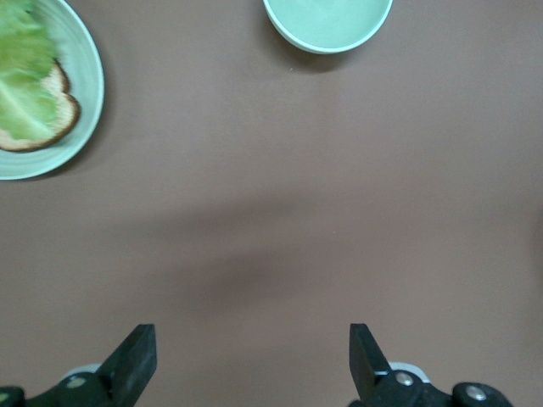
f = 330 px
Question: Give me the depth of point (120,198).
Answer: It's 368 mm away.

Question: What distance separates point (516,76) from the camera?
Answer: 411 mm.

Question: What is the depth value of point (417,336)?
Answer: That's 449 mm.

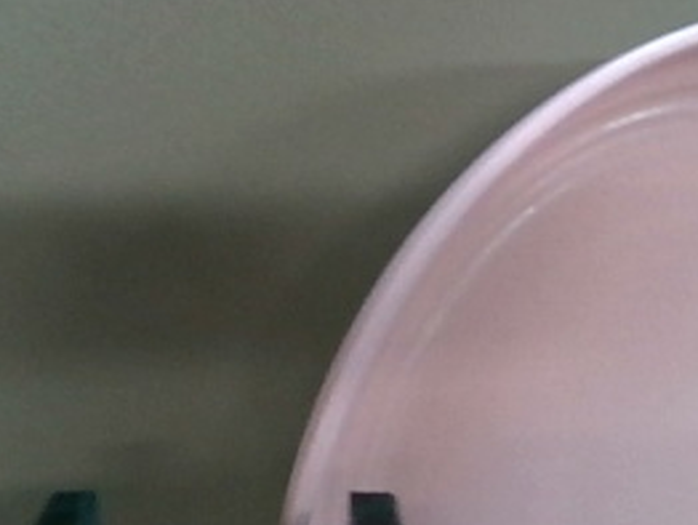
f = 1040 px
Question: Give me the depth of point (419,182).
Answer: It's 207 mm away.

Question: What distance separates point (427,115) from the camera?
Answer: 205 mm.

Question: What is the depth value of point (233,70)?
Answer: That's 192 mm.

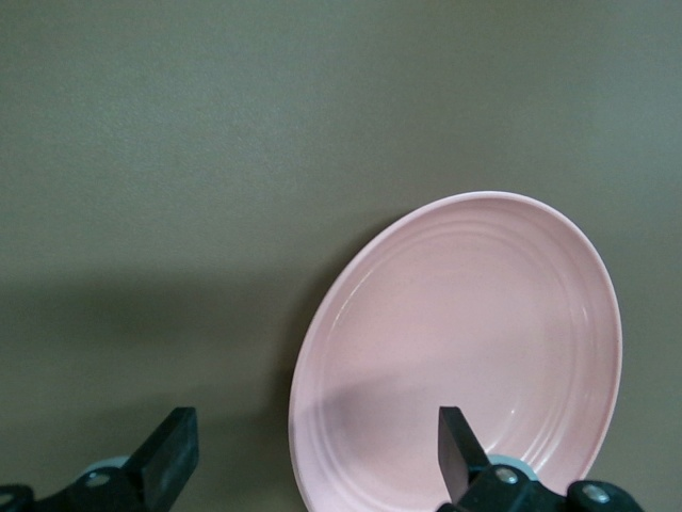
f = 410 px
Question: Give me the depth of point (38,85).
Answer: It's 148 mm away.

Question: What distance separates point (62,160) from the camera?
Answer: 153 mm.

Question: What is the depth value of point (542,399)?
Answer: That's 248 mm.

